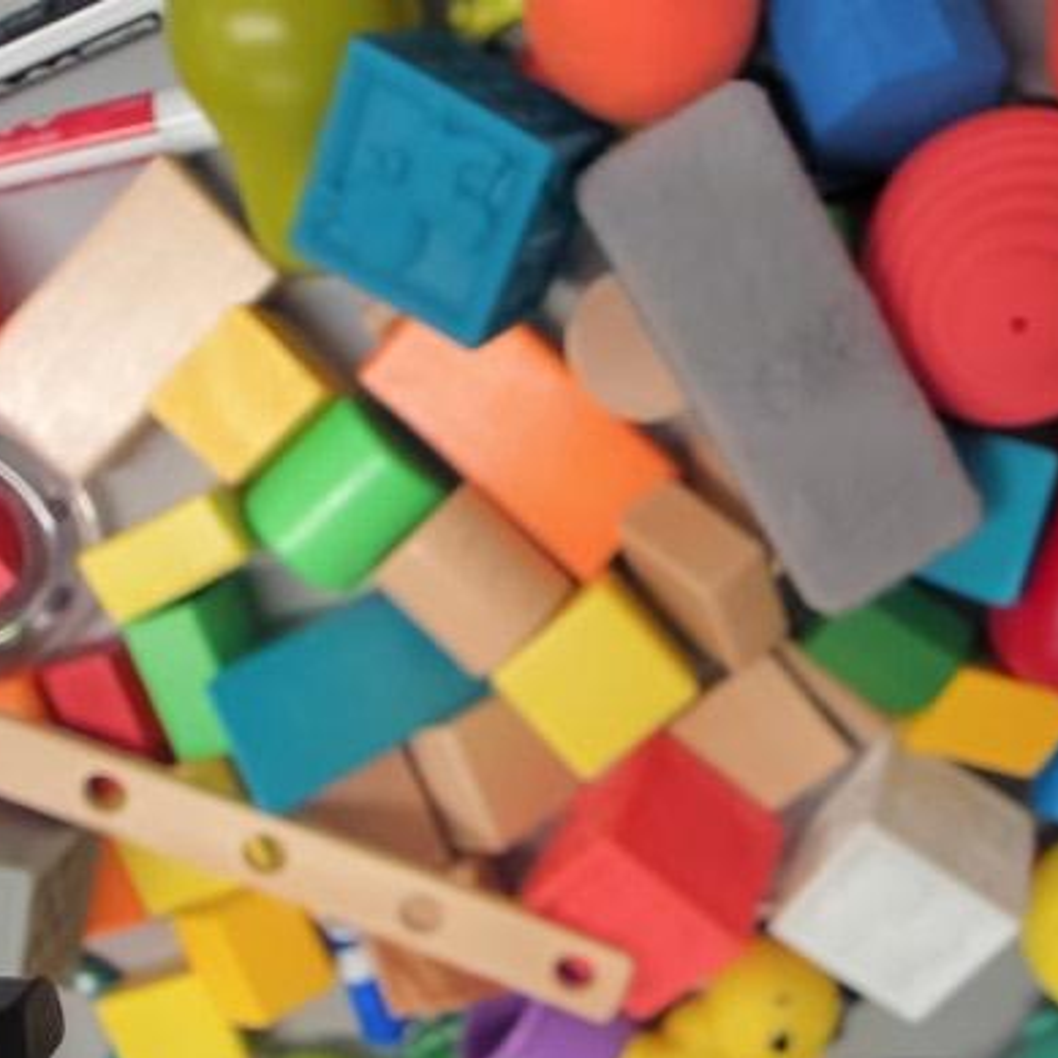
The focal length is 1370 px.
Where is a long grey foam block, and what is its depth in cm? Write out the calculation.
Pixel: (781, 341)
Edge pixels: (659, 126), (905, 575)
Span in the image = sqrt((905 - 659)^2 + (575 - 126)^2) = 512 px
Real span ≈ 12.9 cm
Depth = focal length * real span / span in the image = 1370 * 12.9 / 512 = 34.5 cm
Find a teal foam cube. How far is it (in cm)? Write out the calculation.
Pixel: (444, 180)
Edge pixels: (323, 120), (569, 243)
Span in the image = sqrt((569 - 323)^2 + (243 - 120)^2) = 275 px
Real span ≈ 6.9 cm
Depth = focal length * real span / span in the image = 1370 * 6.9 / 275 = 34.4 cm
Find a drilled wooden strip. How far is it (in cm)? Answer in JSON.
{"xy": [191, 822], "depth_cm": 42.3}
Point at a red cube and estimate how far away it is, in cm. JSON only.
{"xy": [659, 866], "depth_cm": 40.5}
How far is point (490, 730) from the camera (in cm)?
44.0
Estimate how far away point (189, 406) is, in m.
0.404
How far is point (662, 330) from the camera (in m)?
0.349
